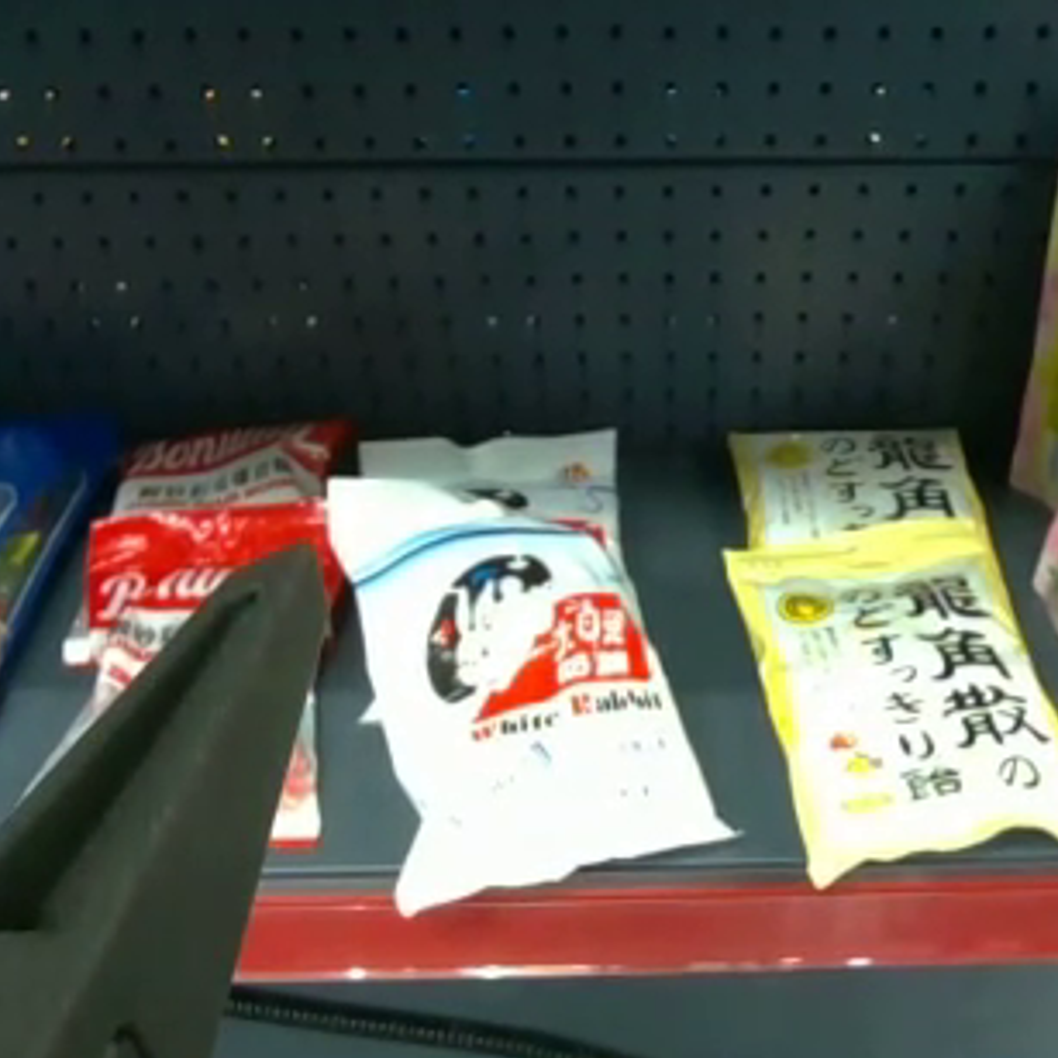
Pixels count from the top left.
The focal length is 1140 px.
Question: With respect to the white candy bag at (532, 725), is the yellow packet on the right or the left as seen in the photo?
Answer: right

Question: At a 0.2m opening, is the white candy bag at (532, 725) narrow enough for the gripper fingers? Yes or no?
Answer: Yes

Question: Does the yellow packet have a width above 0.06m? Yes or no?
Answer: Yes

